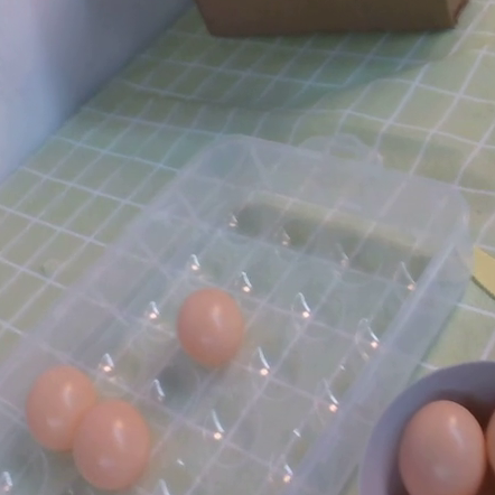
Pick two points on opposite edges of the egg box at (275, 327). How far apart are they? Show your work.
Real size: about 27.0 cm
Opposite edges: (37, 327), (444, 327)
Size in pixels = 444 - 37 = 407 px
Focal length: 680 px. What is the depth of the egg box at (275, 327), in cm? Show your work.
Depth = focal length * real size / size in pixels = 680 * 27.0 / 407 = 45.1 cm
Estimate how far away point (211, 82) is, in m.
0.700
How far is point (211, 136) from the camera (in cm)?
63.4
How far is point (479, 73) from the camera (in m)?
0.563
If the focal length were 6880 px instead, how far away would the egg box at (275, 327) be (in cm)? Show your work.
Depth = focal length * real size / size in pixels = 6880 * 27.0 / 407 = 456.4 cm
